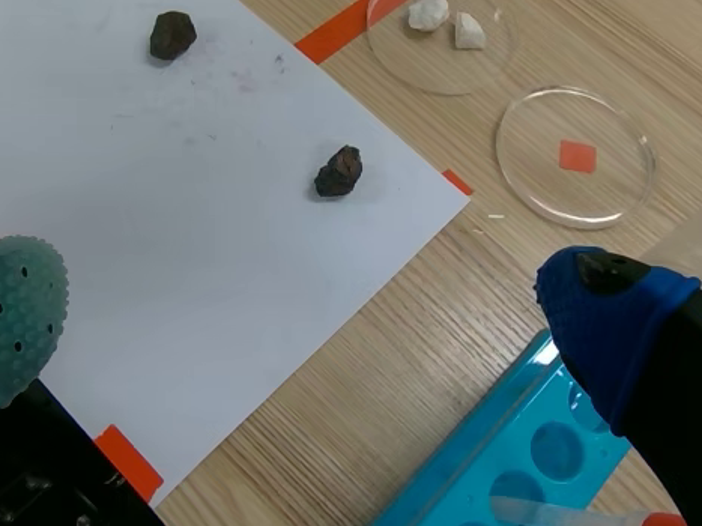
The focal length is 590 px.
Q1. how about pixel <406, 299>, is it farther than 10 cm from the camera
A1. Yep

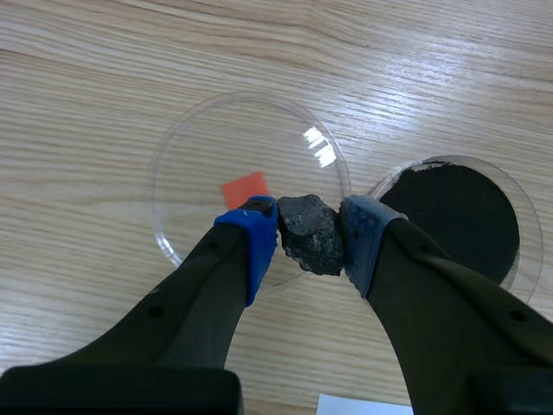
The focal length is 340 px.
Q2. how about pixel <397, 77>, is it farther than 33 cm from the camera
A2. Nope

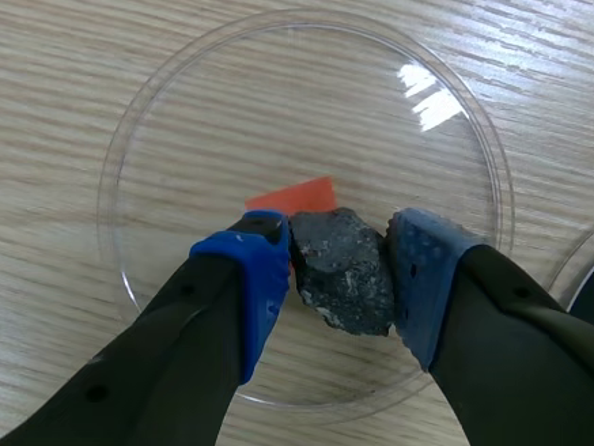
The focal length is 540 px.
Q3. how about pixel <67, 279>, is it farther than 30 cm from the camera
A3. Nope

